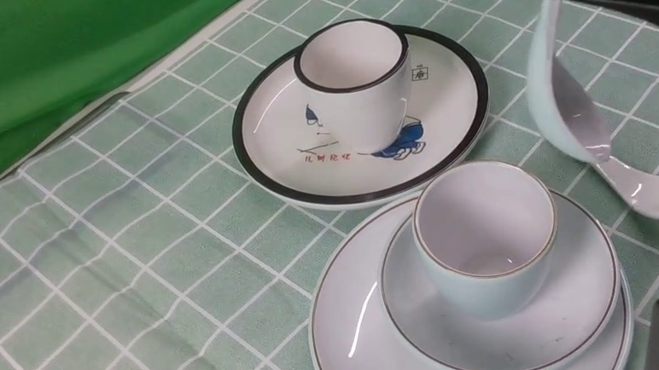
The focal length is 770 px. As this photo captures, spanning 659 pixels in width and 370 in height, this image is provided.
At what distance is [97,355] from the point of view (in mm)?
493

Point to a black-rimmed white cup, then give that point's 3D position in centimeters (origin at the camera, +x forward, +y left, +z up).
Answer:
(353, 81), at (51.9, -1.6, 7.0)

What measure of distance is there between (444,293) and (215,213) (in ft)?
0.682

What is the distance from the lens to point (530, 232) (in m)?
0.402

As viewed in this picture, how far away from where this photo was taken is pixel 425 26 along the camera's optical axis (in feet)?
2.110

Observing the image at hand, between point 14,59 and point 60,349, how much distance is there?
0.234 metres

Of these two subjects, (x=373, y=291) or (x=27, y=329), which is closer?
(x=373, y=291)

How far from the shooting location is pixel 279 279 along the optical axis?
50.1 centimetres

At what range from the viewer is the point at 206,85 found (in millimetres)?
652

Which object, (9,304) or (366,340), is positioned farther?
(9,304)

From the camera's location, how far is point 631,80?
0.548m

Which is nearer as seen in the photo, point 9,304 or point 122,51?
point 9,304

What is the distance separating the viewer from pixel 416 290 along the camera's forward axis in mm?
445

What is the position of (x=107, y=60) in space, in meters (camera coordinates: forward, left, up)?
(0.659, 0.182, 0.103)

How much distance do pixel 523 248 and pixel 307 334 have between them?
141mm

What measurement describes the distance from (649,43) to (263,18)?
0.334 meters

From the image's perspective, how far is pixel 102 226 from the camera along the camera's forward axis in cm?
56.4

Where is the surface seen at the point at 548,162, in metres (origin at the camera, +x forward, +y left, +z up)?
(0.514, -0.149, 0.015)

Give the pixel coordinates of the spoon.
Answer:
(572, 110)
